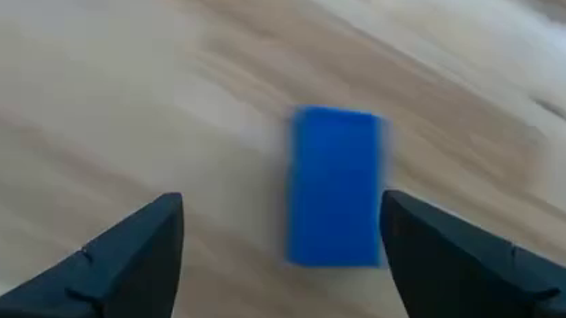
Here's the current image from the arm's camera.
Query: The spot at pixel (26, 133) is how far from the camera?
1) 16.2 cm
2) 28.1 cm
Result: 1
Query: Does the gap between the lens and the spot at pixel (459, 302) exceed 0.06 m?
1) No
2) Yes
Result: 2
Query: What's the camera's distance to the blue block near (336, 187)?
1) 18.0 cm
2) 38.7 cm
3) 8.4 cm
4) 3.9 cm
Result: 1
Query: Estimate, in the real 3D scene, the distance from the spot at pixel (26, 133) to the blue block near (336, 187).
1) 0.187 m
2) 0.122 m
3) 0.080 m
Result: 2
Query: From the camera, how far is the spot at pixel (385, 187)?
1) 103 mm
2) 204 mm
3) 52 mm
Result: 2
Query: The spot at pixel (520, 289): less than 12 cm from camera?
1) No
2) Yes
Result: 2
